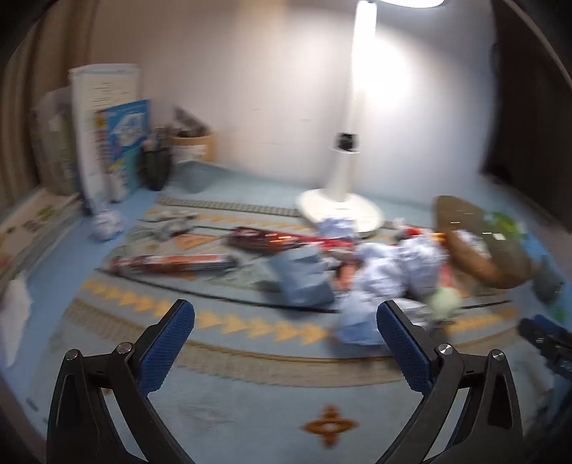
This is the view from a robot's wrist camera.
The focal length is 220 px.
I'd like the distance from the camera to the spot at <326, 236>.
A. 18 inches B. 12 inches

B

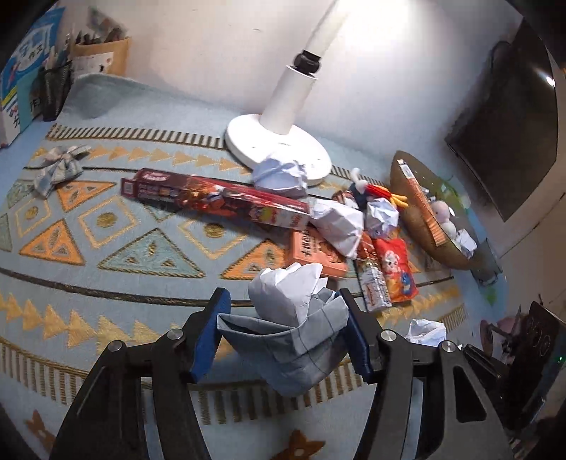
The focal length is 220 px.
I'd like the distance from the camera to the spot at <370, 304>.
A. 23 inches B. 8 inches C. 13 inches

B

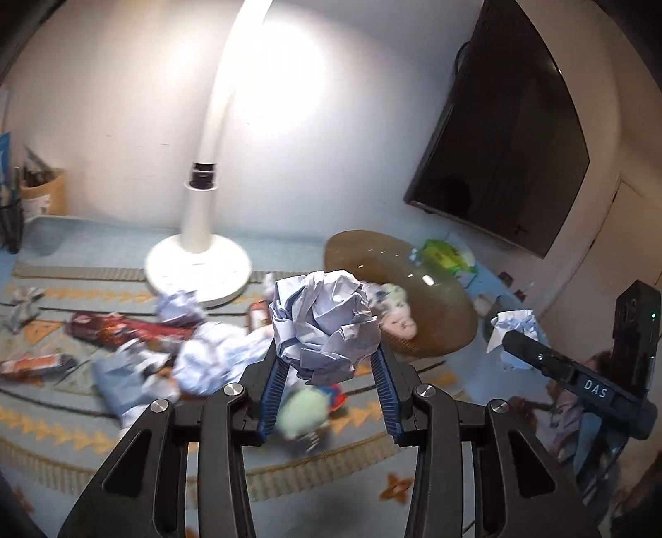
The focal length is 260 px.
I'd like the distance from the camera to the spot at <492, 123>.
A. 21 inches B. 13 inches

B

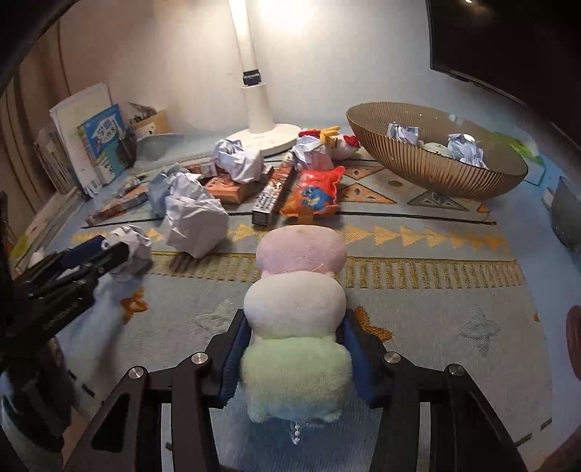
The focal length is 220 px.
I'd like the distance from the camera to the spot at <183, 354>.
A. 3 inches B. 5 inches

B

